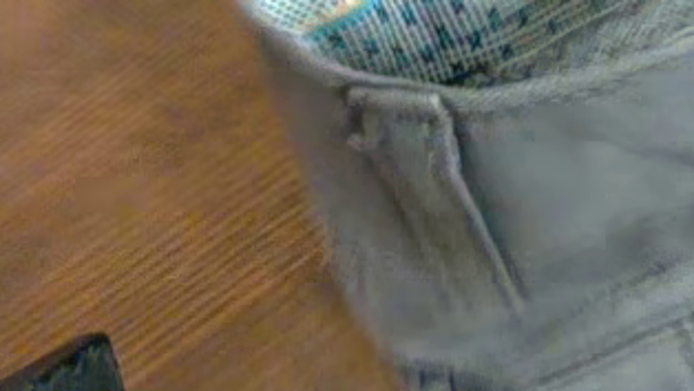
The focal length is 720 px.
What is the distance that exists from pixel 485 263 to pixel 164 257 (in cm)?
7.6

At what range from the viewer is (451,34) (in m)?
0.153

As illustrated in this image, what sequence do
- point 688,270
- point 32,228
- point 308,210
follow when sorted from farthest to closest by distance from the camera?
point 32,228 → point 308,210 → point 688,270

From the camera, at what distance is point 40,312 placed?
18.9 centimetres

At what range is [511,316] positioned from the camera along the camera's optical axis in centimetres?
15.3

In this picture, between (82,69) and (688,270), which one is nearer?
(688,270)

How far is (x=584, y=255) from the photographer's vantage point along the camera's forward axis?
14.8 centimetres

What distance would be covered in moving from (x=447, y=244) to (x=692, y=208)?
2.06 inches

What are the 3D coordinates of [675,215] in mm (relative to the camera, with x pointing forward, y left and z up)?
(142, -68, -5)

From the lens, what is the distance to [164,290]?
0.590ft

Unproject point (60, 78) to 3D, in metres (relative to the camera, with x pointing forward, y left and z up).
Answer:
(0.185, 0.068, 0.029)

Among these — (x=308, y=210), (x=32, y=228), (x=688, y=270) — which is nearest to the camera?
(x=688, y=270)

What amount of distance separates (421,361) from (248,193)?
5.5 centimetres

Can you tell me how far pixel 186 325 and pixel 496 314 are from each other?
0.073 meters

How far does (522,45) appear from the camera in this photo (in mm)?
151

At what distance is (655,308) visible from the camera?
14.4 cm

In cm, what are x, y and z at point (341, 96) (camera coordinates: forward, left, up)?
(15.9, 0.1, 2.2)

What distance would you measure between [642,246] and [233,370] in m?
0.096

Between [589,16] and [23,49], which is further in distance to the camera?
[23,49]

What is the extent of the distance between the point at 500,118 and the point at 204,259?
0.252 ft

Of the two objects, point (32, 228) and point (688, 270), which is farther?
point (32, 228)

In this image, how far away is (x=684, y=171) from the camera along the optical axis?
0.141m

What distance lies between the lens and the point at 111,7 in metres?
0.180
